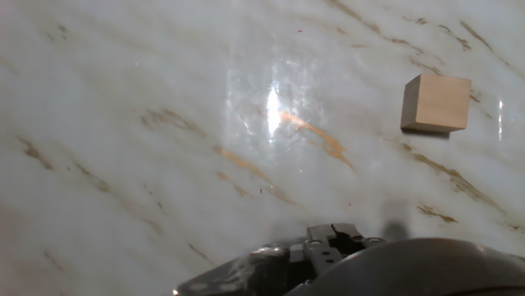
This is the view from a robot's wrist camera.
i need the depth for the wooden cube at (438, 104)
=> 36.7 cm
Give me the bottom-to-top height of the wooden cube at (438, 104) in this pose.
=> 4.9 cm
